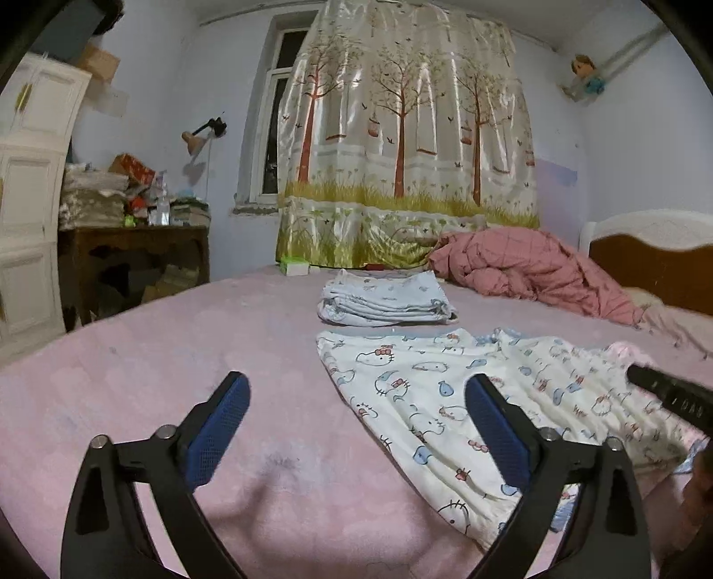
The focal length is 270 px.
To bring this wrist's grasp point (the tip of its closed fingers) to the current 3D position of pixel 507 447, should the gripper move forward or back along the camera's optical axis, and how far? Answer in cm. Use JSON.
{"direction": "back", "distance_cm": 6.4}

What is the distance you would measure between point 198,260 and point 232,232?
0.846 feet

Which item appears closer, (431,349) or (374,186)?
(431,349)

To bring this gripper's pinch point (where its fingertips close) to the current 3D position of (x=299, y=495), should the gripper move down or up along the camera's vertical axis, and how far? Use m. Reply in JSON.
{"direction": "down", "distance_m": 0.100}

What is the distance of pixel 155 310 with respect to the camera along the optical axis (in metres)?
0.495

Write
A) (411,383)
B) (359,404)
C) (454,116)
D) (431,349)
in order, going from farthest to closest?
(454,116), (431,349), (411,383), (359,404)

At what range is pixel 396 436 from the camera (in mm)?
220

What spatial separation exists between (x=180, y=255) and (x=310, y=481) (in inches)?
58.21

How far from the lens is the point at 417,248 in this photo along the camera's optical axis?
1369 mm

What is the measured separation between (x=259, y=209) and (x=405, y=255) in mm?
837

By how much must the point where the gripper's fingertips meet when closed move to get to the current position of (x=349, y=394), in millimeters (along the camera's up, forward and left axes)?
(-72, 154, 7)

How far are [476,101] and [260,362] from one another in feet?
5.530

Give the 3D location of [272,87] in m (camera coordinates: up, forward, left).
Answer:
(1.417, 1.382, 0.556)

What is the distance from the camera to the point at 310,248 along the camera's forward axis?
1272 millimetres

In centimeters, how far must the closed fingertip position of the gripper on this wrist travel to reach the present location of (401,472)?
11.9

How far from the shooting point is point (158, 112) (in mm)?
1191

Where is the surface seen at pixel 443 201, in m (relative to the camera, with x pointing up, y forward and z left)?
(0.493, 1.296, -0.454)

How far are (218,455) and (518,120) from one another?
1.907 meters

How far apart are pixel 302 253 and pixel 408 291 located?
77.2 centimetres

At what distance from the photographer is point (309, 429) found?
224mm

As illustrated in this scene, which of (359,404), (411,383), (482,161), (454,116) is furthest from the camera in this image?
(482,161)

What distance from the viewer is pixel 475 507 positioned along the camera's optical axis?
0.134 meters

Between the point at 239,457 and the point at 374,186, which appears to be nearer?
the point at 239,457

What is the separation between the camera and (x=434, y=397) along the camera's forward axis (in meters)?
0.278

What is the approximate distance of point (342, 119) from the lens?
114.6 cm

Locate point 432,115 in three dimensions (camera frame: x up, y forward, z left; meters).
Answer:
(0.981, 1.197, -0.414)
